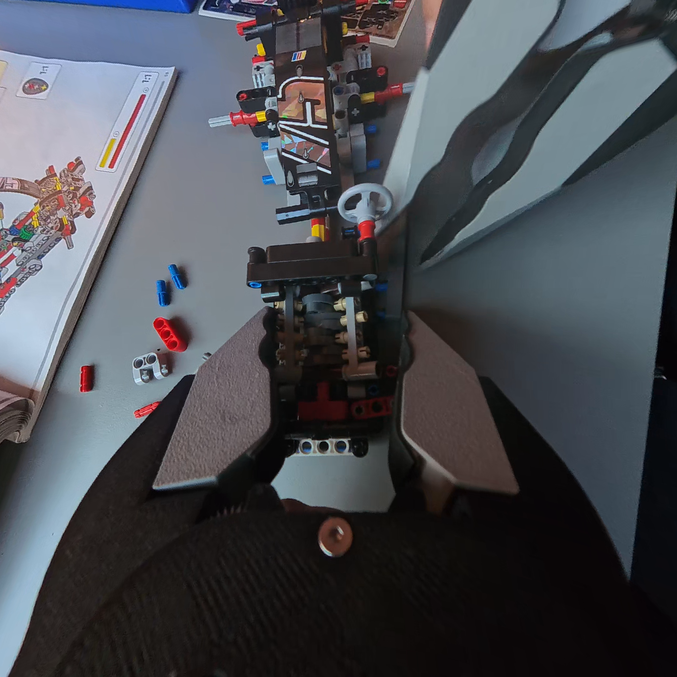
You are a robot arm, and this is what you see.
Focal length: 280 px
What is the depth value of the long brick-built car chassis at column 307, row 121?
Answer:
12.4 centimetres
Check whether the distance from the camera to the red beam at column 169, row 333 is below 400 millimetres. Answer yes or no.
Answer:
Yes
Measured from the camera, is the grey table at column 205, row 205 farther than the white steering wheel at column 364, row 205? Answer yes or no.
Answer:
Yes
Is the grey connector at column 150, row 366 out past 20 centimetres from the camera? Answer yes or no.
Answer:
No
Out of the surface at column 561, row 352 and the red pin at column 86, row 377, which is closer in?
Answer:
The surface at column 561, row 352
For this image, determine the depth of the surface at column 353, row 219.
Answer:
12.7 centimetres
